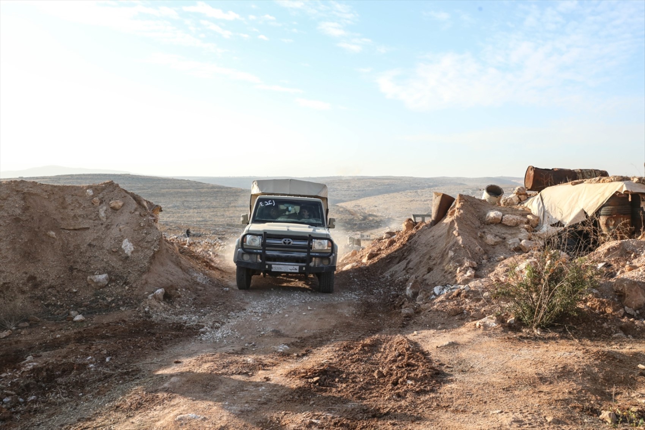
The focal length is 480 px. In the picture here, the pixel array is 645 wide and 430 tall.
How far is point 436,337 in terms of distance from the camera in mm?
6535

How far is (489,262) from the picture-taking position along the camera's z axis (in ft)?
30.5

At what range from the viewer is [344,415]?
3939 millimetres

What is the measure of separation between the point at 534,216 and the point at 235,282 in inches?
274

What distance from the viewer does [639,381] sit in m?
4.68

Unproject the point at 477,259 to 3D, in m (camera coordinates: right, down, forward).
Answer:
(3.05, 0.87, 9.38)

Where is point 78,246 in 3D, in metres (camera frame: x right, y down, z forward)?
(-4.45, 0.58, 8.69)

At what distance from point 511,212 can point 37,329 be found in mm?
9670

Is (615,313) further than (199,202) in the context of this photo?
No

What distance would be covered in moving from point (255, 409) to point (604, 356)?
382 cm

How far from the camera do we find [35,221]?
338 inches

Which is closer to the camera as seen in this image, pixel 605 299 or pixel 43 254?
pixel 605 299

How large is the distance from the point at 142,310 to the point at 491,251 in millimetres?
6716

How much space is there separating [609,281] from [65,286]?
853 cm

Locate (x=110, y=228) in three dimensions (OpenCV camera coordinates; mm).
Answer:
(-4087, 264, 9203)

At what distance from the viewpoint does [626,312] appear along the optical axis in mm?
6477

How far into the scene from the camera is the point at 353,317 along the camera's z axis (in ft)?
26.2

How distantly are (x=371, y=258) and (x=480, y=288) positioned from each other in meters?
5.54

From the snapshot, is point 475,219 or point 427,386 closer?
point 427,386

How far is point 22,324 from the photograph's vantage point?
22.4 feet

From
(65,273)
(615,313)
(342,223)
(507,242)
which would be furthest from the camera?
(342,223)

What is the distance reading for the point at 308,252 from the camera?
9273mm

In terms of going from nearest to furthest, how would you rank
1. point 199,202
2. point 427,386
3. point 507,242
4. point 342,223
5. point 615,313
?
point 427,386, point 615,313, point 507,242, point 342,223, point 199,202
